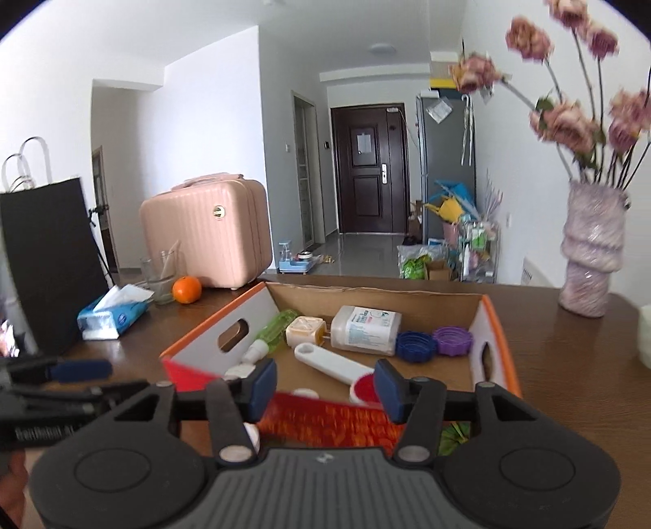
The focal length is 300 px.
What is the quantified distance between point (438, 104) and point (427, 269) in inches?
64.59

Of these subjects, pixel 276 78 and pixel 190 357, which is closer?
pixel 190 357

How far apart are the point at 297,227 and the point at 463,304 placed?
3.257 meters

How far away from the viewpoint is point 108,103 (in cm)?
270.5

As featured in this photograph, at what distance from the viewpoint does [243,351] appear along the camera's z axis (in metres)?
0.374

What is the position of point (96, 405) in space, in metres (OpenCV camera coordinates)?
(-0.124, 0.060, 0.120)

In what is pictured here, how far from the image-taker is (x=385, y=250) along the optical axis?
381.7cm

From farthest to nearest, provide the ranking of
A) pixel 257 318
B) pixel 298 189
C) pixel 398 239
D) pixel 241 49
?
pixel 398 239, pixel 298 189, pixel 241 49, pixel 257 318

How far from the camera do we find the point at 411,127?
3935 mm

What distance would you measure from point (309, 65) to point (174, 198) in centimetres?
405.4

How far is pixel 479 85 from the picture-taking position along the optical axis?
0.297 m

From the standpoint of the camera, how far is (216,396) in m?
0.082

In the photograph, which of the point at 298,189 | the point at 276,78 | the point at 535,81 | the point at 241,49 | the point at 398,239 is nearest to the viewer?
the point at 535,81

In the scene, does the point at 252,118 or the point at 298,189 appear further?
the point at 298,189

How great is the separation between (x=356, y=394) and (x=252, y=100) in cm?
295.2

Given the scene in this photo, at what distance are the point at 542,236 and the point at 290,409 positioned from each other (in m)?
1.318

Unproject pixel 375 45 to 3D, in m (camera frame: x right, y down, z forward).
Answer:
(0.596, -3.007, 2.709)

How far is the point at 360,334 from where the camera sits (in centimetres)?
36.2

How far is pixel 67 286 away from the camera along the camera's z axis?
42.7 cm

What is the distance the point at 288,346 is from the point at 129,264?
4.301 metres

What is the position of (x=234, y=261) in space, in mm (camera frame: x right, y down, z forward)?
(-187, -67, 594)

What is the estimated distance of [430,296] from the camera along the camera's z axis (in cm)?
38.3

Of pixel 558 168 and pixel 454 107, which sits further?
pixel 454 107
